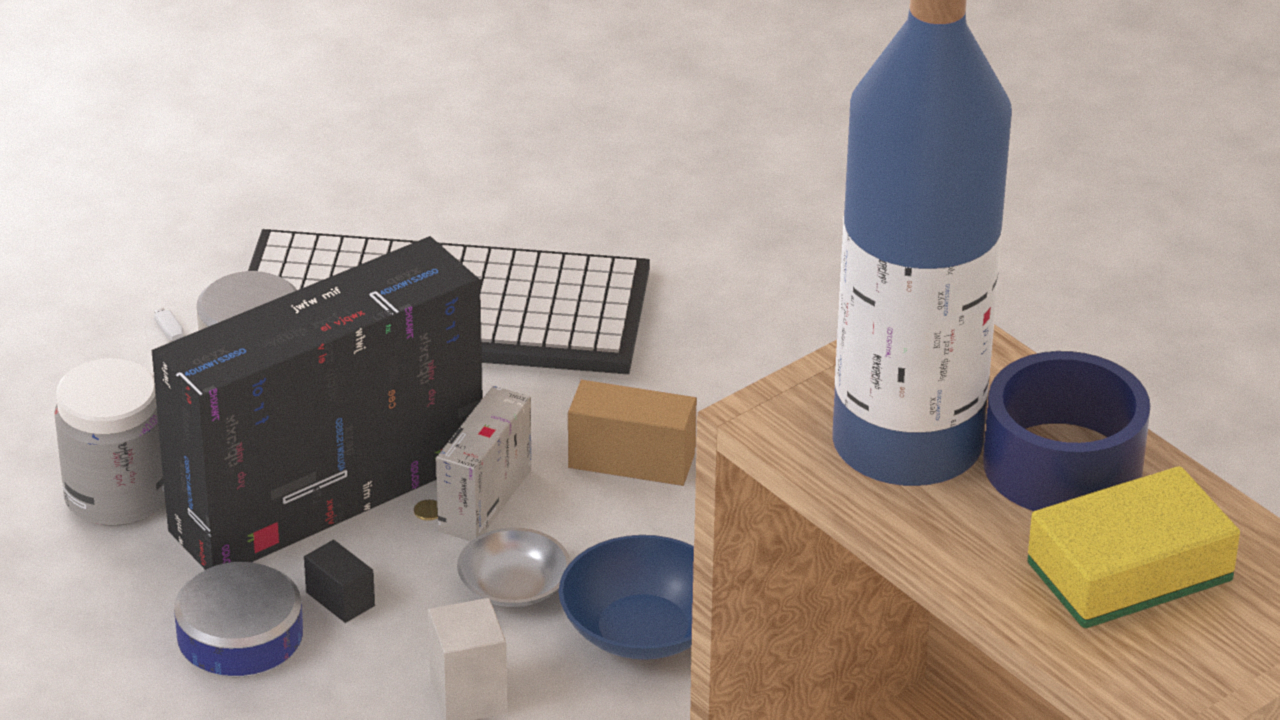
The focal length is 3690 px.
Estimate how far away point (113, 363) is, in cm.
257.0
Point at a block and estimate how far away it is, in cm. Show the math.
Pixel: (339, 581)
Edges: (306, 555), (372, 607)
Size in the image = sqrt((372 - 306)^2 + (607 - 555)^2) = 84 px
Actual size ≈ 5.7 cm
Distance = focal length * actual size / size in the image = 3690 * 5.7 / 84 = 250.4 cm
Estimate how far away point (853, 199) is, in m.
2.023
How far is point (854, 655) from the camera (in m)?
2.374
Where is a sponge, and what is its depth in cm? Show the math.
Pixel: (1132, 546)
Edges: (1039, 576), (1227, 517)
Size in the image = sqrt((1227 - 1039)^2 + (576 - 517)^2) = 197 px
Actual size ≈ 10.8 cm
Distance = focal length * actual size / size in the image = 3690 * 10.8 / 197 = 202.3 cm
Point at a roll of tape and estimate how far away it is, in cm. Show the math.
Pixel: (1068, 401)
Edges: (986, 425), (1146, 439)
Size in the image = sqrt((1146 - 986)^2 + (439 - 425)^2) = 161 px
Actual size ≈ 9.0 cm
Distance = focal length * actual size / size in the image = 3690 * 9.0 / 161 = 206.3 cm
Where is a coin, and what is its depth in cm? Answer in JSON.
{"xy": [426, 510], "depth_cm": 259.8}
